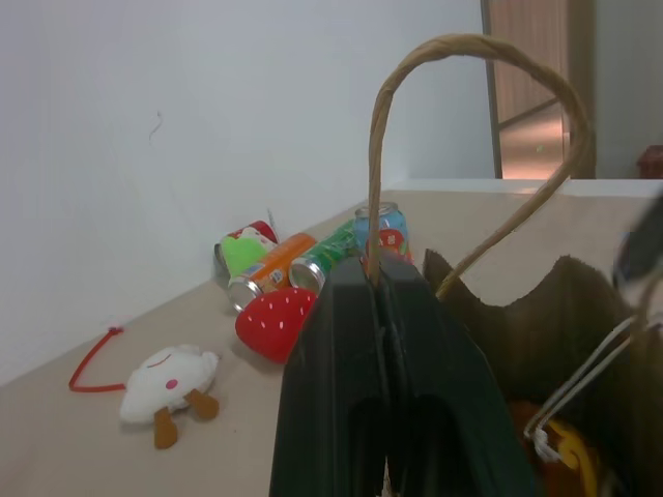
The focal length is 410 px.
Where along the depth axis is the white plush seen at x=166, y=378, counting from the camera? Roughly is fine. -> 36 cm.
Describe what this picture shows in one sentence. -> A dark gripper is next to an open brown paper bag with a twisted handle, on a table that also holds drink cans, a red strawberry-shaped toy and a white plush with brown feet.
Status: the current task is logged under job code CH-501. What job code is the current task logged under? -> The job code is CH-501.
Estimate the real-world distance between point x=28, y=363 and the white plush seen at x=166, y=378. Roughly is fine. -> 28 cm.
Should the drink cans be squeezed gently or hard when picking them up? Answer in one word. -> Gently
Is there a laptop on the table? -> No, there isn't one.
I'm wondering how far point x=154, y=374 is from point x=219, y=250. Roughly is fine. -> 28 cm.
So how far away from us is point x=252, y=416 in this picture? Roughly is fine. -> 35 cm.
